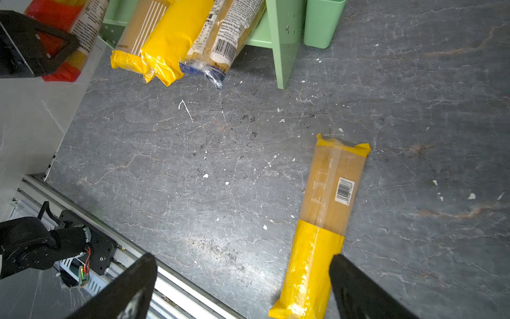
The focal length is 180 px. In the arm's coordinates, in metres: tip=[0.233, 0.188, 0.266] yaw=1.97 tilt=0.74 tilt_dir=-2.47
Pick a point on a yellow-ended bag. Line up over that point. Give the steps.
Yellow-ended bag: pixel (328, 198)
Going straight down, the gripper lands at: (278, 222)
Error right in the picture ≈ 0.085 m
Error up in the picture ≈ 0.040 m
Picture right, in the arm's axes = (cos(yaw), sin(yaw)) = (cos(1.97), sin(1.97)) = (-0.389, 0.921)
Picture up, in the arm's axes = (-sin(yaw), cos(yaw)) = (-0.921, -0.389)
Move = error right * picture right + error up * picture up = 0.085 * (-0.389, 0.921) + 0.040 * (-0.921, -0.389) = (-0.070, 0.063) m
Goal = tip + move = (0.233, 0.188) + (-0.070, 0.063) = (0.163, 0.251) m
Distance to move = sqrt((-0.070)^2 + 0.063^2) = 0.094 m
Lined up to begin with (within 0.02 m)? 0.094 >= 0.02, so no
